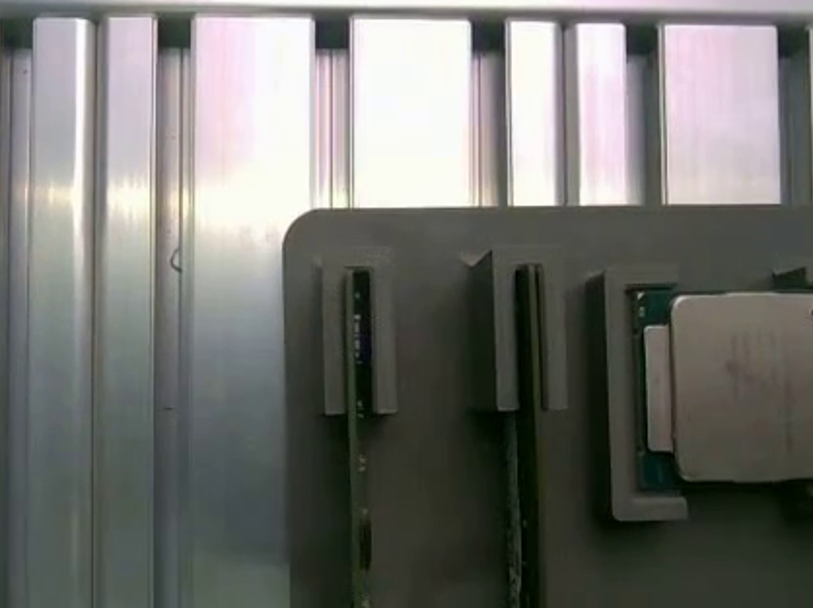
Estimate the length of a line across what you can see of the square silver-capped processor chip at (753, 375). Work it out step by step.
True span ≈ 4.3 cm
Edges: (751, 295), (758, 483)
Span in pixels = √((758 - 751)² + (483 - 295)²) = 188 px
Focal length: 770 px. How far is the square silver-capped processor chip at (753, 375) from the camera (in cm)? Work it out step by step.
Distance = focal length · true span / span in pixels = 770 · 4.3 / 188 = 17.6 cm
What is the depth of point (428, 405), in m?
0.18
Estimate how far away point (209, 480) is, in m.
0.19
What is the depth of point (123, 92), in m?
0.19
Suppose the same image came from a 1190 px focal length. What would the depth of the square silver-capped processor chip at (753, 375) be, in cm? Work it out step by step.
Distance = focal length · true span / span in pixels = 1190 · 4.3 / 188 = 27.2 cm
